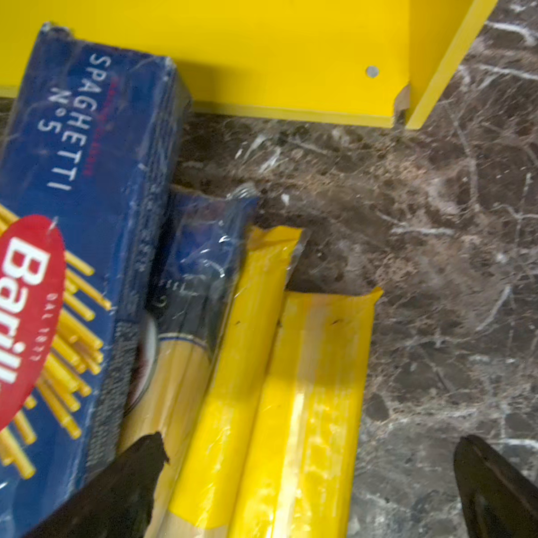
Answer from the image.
Would you say the blue-ended pack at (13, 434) is less than 8 cm from the gripper's fingertips? Yes or no? Answer: no
